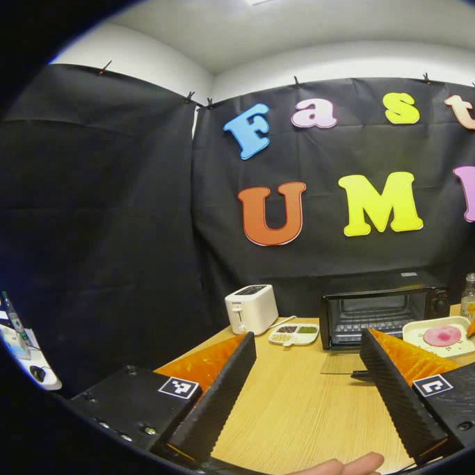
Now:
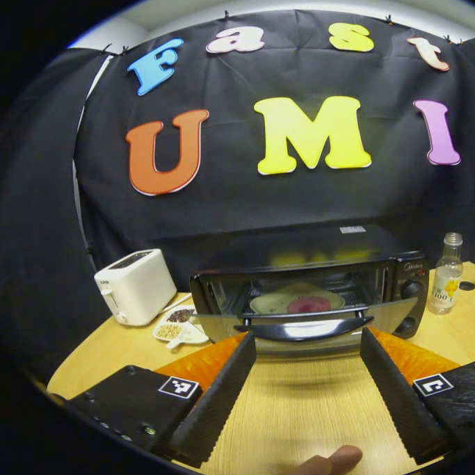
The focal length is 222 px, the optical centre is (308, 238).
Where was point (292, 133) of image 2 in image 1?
[366, 205]
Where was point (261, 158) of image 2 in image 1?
[346, 224]
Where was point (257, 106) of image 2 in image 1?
[340, 182]
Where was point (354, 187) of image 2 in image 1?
[411, 244]
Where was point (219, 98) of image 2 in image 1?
[311, 172]
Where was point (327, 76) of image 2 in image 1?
[388, 152]
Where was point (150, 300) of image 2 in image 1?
[265, 318]
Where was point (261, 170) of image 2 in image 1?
[346, 233]
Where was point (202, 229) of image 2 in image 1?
[302, 272]
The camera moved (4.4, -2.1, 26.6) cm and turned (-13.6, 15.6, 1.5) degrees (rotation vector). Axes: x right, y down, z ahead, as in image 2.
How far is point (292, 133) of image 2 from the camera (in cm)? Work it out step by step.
Match in image 1: (366, 205)
Lens distortion: too large to triangulate
Depth ≈ 55.3 cm
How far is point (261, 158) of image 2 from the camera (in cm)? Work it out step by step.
Match in image 1: (346, 224)
Lens distortion: too large to triangulate
Depth ≈ 55.7 cm
